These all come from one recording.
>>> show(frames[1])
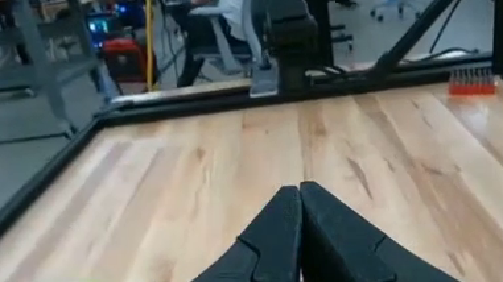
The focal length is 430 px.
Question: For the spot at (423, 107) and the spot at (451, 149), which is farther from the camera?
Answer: The spot at (423, 107), I'd say.

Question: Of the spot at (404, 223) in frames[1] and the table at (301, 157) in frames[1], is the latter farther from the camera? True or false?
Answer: true

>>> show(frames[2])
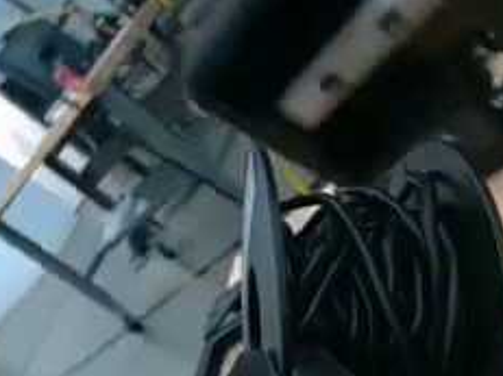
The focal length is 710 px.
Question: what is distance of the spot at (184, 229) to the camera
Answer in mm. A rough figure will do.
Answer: It's about 4042 millimeters away.

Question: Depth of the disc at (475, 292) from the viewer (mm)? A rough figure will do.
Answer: 135 millimeters from the camera.

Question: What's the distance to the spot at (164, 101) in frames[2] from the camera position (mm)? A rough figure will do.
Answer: Roughly 3476 millimeters from the viewpoint.

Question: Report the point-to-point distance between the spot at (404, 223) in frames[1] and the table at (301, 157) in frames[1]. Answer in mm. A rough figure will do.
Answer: It comes to 183 millimeters.

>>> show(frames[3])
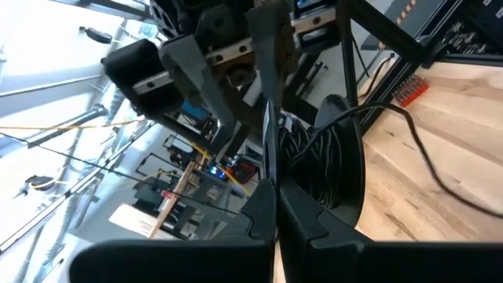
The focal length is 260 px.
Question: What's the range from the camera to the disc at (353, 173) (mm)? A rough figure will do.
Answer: Roughly 131 millimeters from the viewpoint.

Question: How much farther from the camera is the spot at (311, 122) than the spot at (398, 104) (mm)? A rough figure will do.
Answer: Around 519 millimeters deeper.

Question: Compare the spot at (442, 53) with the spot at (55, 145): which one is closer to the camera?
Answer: The spot at (442, 53), I think.

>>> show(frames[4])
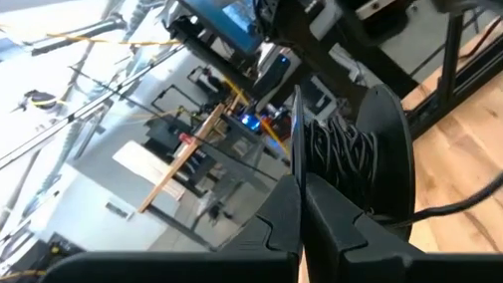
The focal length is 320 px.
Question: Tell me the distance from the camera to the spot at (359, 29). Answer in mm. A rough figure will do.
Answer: Estimated at 256 millimeters.

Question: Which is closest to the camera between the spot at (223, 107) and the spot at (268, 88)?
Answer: I'd say the spot at (268, 88).

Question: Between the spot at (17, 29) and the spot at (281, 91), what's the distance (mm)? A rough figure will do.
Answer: About 3402 millimeters, straight-line.

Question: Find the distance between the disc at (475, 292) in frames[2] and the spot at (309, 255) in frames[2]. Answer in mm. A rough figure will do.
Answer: Looks like 32 millimeters.

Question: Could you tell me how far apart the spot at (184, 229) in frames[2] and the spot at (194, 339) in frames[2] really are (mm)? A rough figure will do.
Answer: roughly 1117 millimeters

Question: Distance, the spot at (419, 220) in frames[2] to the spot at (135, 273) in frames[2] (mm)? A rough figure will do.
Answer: They're about 4319 millimeters apart.

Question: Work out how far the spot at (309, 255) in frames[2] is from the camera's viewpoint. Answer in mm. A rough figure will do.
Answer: Around 135 millimeters.

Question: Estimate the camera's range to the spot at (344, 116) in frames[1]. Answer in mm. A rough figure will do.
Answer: Maybe 669 millimeters.

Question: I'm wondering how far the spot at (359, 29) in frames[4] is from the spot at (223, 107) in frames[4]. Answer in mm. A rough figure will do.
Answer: Approximately 3220 millimeters.

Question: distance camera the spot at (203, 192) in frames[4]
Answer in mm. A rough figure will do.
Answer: Somewhere near 3771 millimeters.

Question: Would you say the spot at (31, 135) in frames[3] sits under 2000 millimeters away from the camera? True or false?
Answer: false

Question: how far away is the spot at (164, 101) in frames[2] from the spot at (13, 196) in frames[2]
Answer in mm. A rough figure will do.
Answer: It comes to 851 millimeters.

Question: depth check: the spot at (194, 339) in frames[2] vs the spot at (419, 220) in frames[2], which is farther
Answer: The spot at (194, 339) in frames[2] is farther.

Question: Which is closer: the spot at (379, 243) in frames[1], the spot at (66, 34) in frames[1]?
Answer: That's the spot at (379, 243) in frames[1].

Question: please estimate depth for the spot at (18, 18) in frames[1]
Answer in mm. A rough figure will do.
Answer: 2646 millimeters, roughly.

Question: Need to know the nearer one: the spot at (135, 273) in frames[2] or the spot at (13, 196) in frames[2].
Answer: The spot at (13, 196) in frames[2] is closest.

